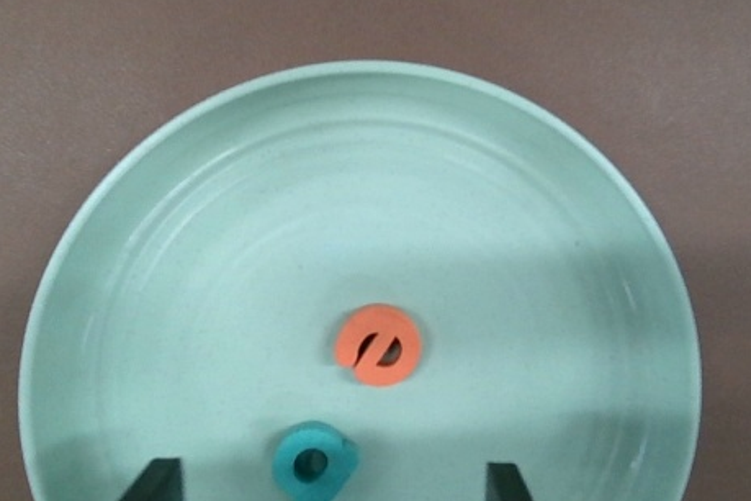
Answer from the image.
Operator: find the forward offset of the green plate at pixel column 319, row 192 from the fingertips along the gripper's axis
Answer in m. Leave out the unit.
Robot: 0.042
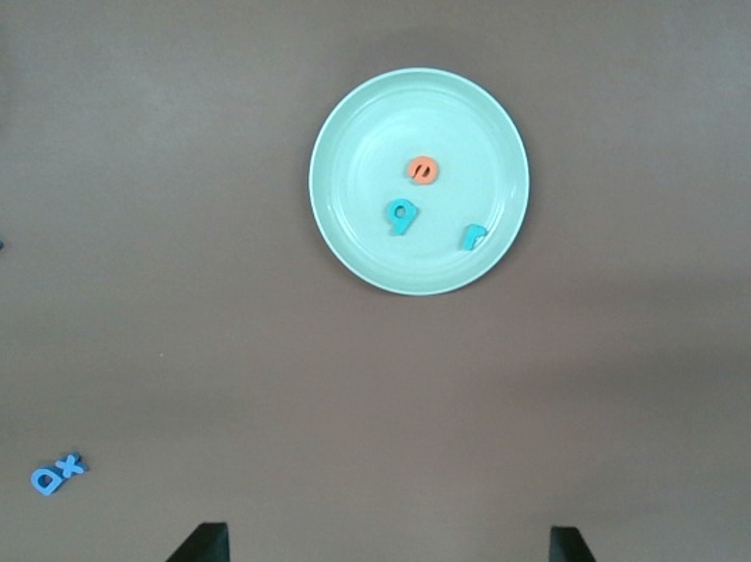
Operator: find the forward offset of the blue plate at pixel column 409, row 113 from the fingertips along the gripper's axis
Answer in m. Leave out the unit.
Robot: 0.356
